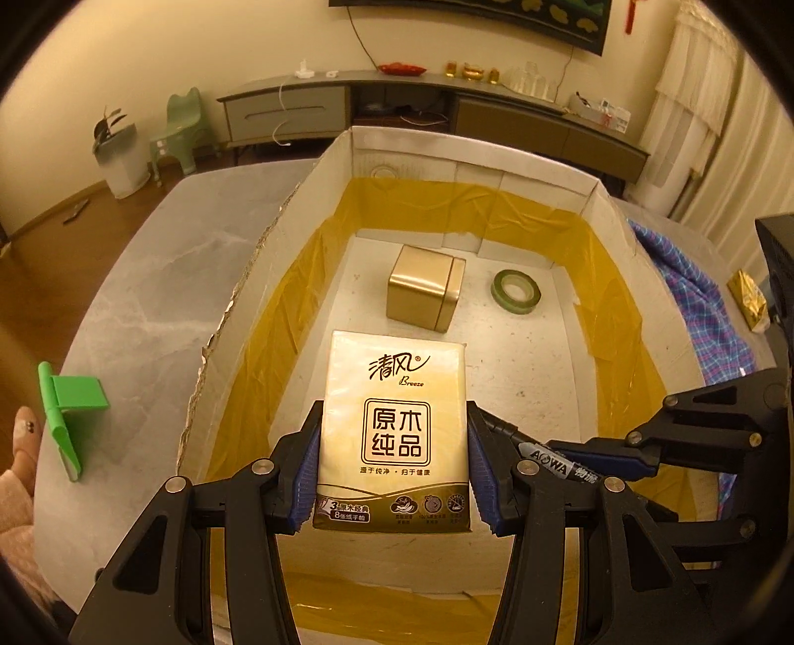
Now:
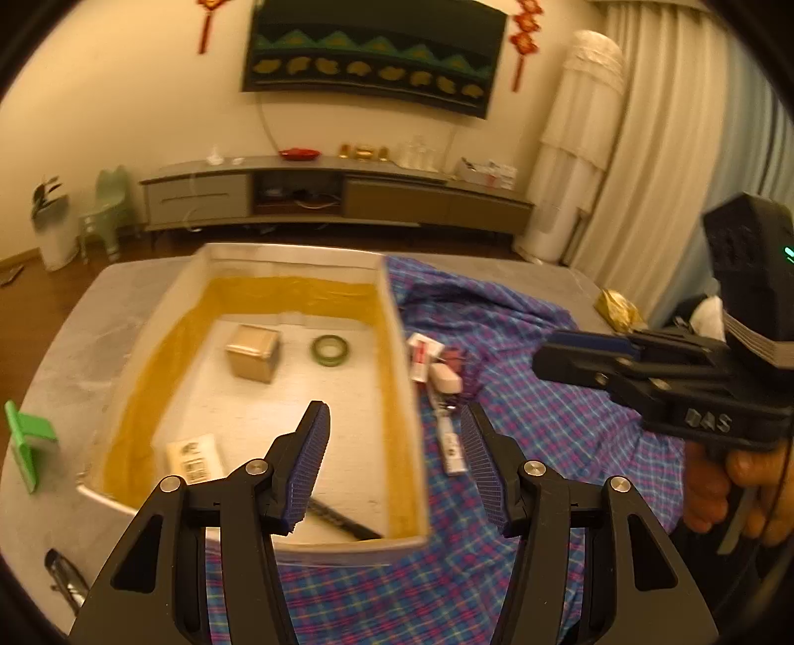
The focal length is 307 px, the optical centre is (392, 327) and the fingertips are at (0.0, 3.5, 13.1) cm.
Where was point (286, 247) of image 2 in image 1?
[476, 143]
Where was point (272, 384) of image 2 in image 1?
[445, 334]
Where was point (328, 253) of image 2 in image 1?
[533, 162]
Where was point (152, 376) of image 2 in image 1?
[279, 308]
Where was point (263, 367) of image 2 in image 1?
[444, 310]
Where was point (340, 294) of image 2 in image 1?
[535, 220]
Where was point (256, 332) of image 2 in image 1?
[435, 259]
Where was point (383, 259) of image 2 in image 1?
[599, 184]
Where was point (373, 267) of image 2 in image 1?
[583, 192]
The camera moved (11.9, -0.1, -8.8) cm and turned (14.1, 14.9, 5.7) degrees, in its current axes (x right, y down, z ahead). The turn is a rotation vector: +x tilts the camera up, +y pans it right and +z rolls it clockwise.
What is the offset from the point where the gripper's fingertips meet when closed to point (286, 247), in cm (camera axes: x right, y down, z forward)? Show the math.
Match in image 1: (476, 143)
Lens distortion: too large to triangulate
Estimated depth ≈ 32.8 cm
Right of the camera ≈ -12.1 cm
Down from the camera ≈ -9.2 cm
Offset = (right, down, depth) - fingertips = (-12.1, -9.2, 32.8) - (0.0, 3.5, 13.1) = (-12.1, -12.7, 19.7) cm
Would closing now pinch that exact spot? no
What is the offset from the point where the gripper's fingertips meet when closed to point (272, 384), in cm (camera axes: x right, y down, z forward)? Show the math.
Match in image 1: (445, 334)
Lens distortion: too large to triangulate
Estimated depth ≈ 32.6 cm
Right of the camera ≈ -13.6 cm
Down from the camera ≈ 6.5 cm
Offset = (right, down, depth) - fingertips = (-13.6, 6.5, 32.6) - (0.0, 3.5, 13.1) = (-13.6, 3.0, 19.5) cm
Would closing now pinch that exact spot? no
